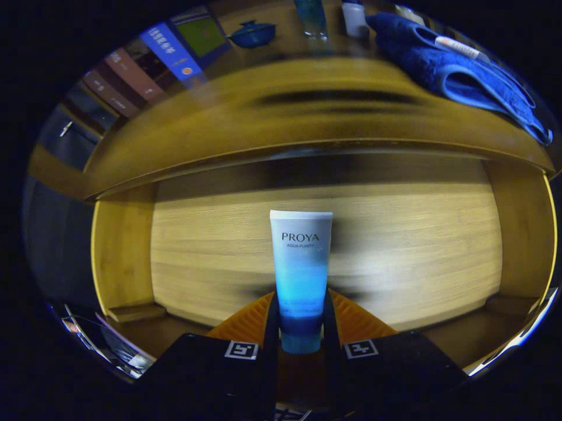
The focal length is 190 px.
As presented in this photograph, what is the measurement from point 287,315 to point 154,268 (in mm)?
217

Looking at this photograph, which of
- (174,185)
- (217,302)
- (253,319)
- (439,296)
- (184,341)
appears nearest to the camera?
(184,341)

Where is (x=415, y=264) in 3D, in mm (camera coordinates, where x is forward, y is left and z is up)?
(139, -124, -57)

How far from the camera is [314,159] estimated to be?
180 mm

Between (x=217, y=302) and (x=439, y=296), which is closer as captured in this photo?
(x=439, y=296)

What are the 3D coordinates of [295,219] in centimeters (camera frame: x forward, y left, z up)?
(10.3, -0.8, -0.6)

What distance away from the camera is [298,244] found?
0.340 ft

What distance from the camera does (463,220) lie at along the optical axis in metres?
0.128

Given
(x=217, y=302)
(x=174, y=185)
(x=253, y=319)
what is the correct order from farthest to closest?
(x=174, y=185) → (x=217, y=302) → (x=253, y=319)

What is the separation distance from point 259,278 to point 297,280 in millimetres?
80

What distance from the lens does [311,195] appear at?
0.576 feet

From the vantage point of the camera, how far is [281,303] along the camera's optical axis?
0.113 metres

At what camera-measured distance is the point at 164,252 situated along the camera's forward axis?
21.4cm

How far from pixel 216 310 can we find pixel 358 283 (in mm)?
160

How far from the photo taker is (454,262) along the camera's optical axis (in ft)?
0.411

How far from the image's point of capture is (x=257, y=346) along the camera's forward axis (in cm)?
6.2

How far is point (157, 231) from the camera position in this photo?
0.734 ft

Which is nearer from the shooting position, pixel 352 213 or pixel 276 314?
pixel 276 314

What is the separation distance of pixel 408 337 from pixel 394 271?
105mm

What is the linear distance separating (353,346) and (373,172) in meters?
0.163

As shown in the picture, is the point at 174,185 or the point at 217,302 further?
the point at 174,185

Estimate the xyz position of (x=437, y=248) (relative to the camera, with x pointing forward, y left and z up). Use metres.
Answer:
(0.134, -0.147, -0.040)

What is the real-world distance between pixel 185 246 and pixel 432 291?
0.275 meters
